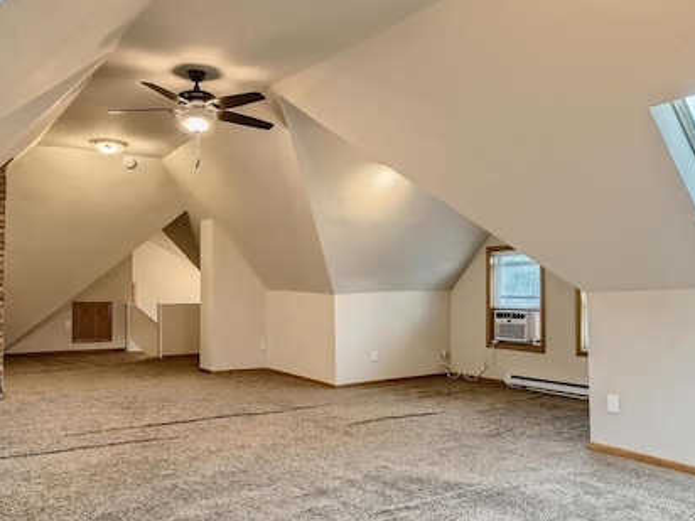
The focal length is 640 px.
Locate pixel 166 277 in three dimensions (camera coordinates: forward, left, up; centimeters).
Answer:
(1209, 351, -33)

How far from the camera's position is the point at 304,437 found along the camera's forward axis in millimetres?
4826

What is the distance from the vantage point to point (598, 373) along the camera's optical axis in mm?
4579

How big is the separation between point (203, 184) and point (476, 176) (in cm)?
414

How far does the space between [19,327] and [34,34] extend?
28.2 ft

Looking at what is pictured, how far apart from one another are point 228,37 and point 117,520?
284 cm

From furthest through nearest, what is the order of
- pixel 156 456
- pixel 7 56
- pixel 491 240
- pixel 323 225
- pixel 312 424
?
pixel 491 240 → pixel 323 225 → pixel 312 424 → pixel 156 456 → pixel 7 56

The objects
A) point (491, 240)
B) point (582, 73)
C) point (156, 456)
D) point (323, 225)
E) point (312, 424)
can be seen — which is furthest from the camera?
point (491, 240)

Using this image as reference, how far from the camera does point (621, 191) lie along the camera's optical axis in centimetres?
369

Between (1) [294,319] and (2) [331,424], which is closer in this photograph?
(2) [331,424]

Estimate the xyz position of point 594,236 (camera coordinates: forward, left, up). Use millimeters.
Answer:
(4113, -1549, 142)

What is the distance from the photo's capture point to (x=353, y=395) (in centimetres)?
666

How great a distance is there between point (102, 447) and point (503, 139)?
3429mm

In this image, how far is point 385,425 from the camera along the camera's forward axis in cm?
527

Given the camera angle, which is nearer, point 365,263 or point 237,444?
point 237,444

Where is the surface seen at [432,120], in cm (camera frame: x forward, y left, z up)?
(407, -53, 87)

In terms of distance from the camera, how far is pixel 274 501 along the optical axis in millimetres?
3343

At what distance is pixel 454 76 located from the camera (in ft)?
12.0

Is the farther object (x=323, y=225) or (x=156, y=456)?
(x=323, y=225)

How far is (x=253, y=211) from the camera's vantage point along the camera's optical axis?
7116mm

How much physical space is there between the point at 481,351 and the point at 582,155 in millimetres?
4511

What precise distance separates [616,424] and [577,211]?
157 cm

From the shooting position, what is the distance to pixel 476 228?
7385 mm
